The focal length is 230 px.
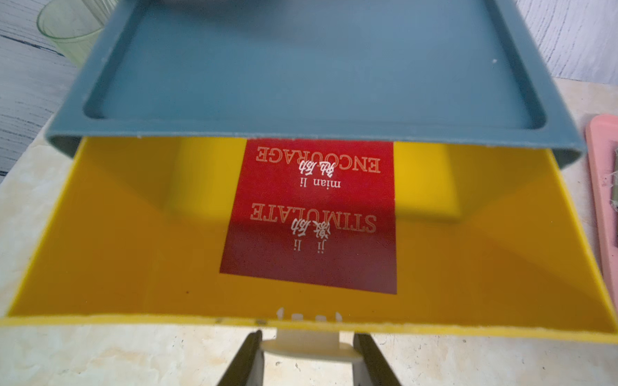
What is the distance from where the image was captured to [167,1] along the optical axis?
0.390 feet

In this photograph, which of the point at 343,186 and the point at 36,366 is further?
the point at 36,366

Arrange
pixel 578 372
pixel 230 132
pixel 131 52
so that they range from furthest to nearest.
pixel 578 372
pixel 131 52
pixel 230 132

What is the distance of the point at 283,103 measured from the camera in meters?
0.09

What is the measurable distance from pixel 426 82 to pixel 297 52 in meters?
0.06

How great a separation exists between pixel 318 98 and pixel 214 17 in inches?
2.68

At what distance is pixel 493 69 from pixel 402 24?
0.04 m

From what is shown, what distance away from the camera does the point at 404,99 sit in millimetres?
93

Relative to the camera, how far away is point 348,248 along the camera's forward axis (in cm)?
12.6

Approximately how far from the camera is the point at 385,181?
14.0cm

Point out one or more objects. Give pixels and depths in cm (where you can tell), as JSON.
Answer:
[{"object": "red postcards", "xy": [313, 216], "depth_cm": 13.2}, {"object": "white drawer handle", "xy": [308, 352]}, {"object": "pale green cup", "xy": [71, 22], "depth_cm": 28.9}]

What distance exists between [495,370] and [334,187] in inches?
10.42

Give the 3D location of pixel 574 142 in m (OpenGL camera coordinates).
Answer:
(0.087, 0.015, -0.077)

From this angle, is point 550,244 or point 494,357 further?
point 494,357

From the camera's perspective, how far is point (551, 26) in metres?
0.37

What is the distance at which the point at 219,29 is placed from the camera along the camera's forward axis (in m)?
0.11

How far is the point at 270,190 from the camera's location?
13.8 centimetres

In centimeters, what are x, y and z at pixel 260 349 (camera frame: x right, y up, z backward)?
(-1.7, -5.2, -8.2)
